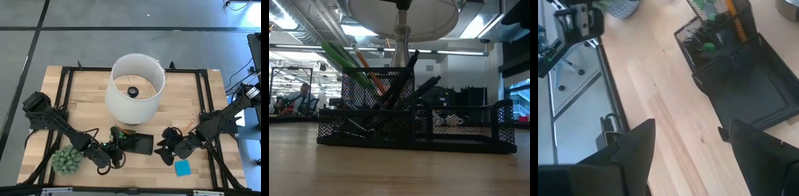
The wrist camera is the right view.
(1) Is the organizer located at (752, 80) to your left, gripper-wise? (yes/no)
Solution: no
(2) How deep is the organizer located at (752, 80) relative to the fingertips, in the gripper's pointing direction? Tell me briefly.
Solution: 6.1 inches or so.
